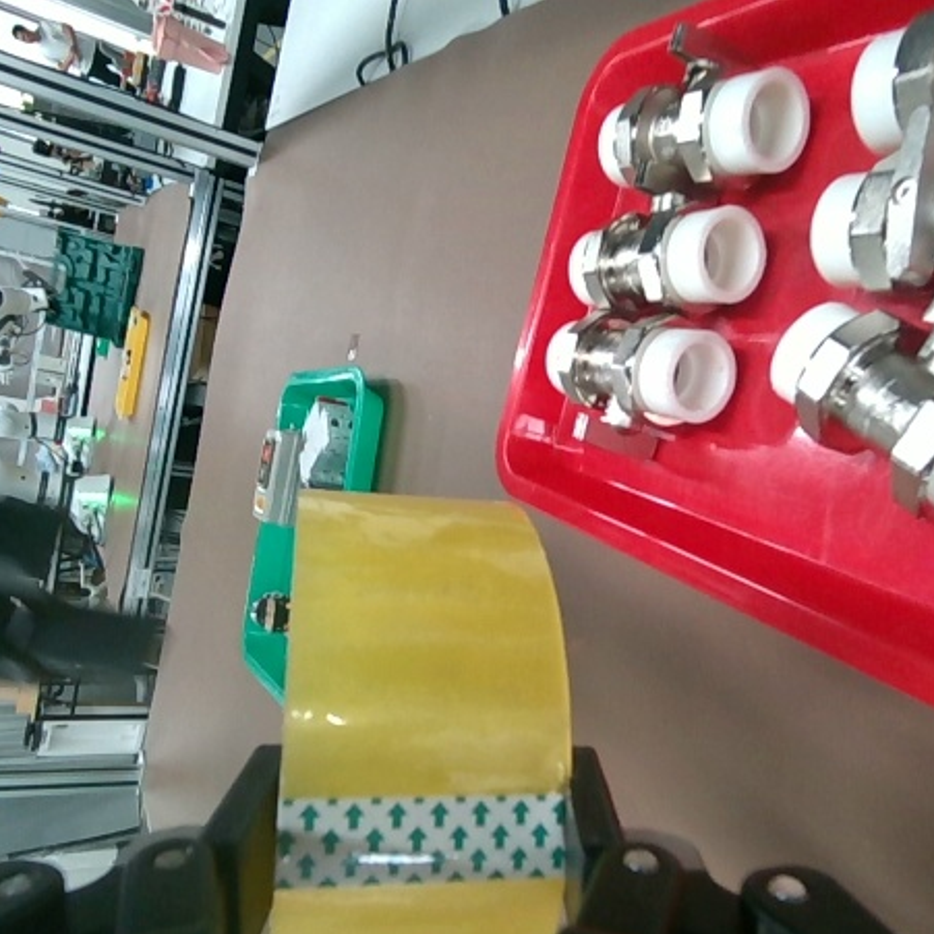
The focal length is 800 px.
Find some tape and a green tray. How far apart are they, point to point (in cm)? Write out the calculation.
Tape: pixel (425, 765), depth ≈ 13.6 cm
Green tray: pixel (338, 382), depth ≈ 78.7 cm
Gap across the image ≈ 20.7 cm
Depth gap = 78.7 - 13.6 = 65.1 cm
Distance = sqrt(gap across the image^2 + depth gap^2) = sqrt(20.7^2 + 65.1^2) = 68.3 cm
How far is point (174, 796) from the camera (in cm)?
128.0
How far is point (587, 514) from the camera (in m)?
0.41
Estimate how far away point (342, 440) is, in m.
0.76
